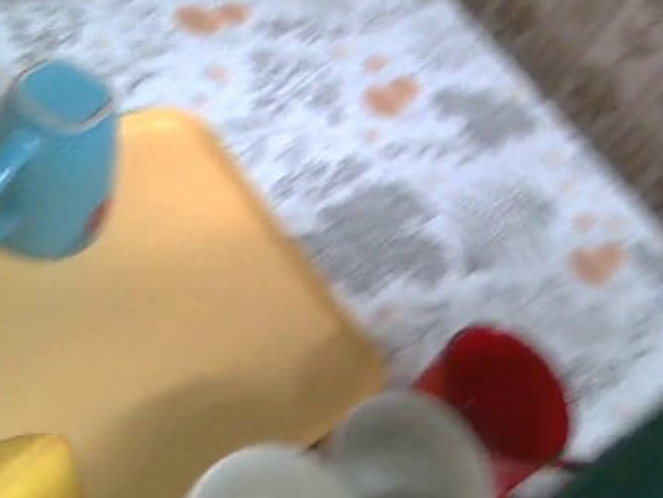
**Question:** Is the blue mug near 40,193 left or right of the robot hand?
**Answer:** left

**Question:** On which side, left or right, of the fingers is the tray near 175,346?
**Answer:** left

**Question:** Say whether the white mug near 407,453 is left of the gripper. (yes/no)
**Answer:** no

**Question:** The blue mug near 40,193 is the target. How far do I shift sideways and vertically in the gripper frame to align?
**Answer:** 18.5 cm to the left / 11.5 cm down

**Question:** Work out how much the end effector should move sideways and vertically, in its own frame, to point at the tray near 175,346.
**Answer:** 12.1 cm to the left / 21.6 cm down

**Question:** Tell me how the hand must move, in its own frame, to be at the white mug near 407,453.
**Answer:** 1.7 cm to the right / 24.6 cm down / 24.5 cm forward

